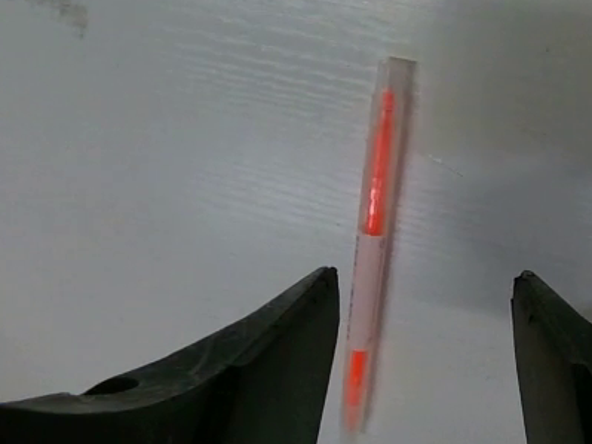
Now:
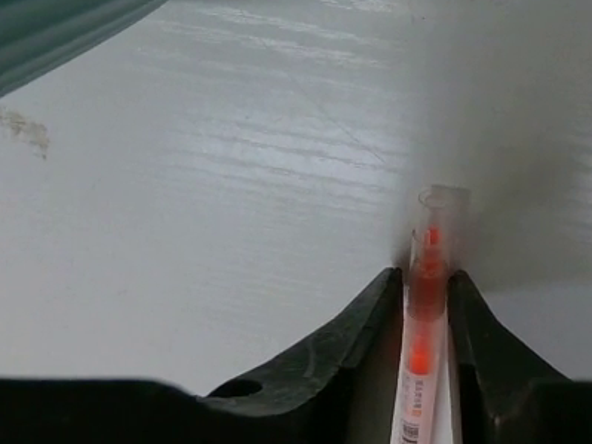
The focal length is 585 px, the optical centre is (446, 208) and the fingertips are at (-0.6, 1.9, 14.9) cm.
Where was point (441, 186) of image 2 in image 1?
[397, 58]
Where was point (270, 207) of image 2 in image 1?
[269, 84]
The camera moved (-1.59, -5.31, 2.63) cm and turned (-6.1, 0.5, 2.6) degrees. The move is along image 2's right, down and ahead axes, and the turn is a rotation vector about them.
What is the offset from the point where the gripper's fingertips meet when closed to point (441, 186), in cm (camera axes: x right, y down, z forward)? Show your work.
Same point in image 1: (397, 58)
Lens distortion: small
Corrected for the turn = (397, 58) rotated by (6.1, -0.5, -2.6) degrees = (382, -8)
Disparity in y = -8 - 186 = -194 px
Pixels from centre = -8 - 208 = -216 px
Depth = (focal length · move down - pixels from centre · move ahead) / disparity = (585 · (-5.31) - (-216) · 2.63) / (-194) = (-3106.35 - (-568.08)) / (-194) = -2538.27 / (-194) = 13.1 cm
Right of the camera = (x - centre x) · depth / focal length = (441 - 446) · 13.1 / 585 = -0.1 cm
Down from the camera = (y - centre y) · depth / focal length = (186 - 208) · 13.1 / 585 = -0.5 cm
Offset = (right, down, depth) - fingertips = (-0.1, -0.5, 13.1) - (-0.6, 1.9, 14.9) = (0.5, -2.4, -1.8) cm
Between the fingers? no
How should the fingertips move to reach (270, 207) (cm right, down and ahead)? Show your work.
Same point in image 1: (269, 84)
Lens distortion: small
Corrected for the turn = (269, 84) rotated by (6.1, -0.5, -2.6) degrees = (251, 25)
Disparity in y = 25 - 207 = -182 px
Pixels from centre = 25 - 208 = -183 px
Depth = (focal length · move down - pixels from centre · move ahead) / disparity = (585 · (-5.31) - (-183) · 2.63) / (-182) = (-3106.35 - (-481.29)) / (-182) = -2625.06 / (-182) = 14.4 cm
Right of the camera = (x - centre x) · depth / focal length = (270 - 446) · 14.4 / 585 = -4.3 cm
Down from the camera = (y - centre y) · depth / focal length = (207 - 208) · 14.4 / 585 = 0.0 cm
Offset = (right, down, depth) - fingertips = (-4.3, 0.0, 14.4) - (-0.6, 1.9, 14.9) = (-3.7, -1.9, -0.5) cm
Between the fingers? maybe
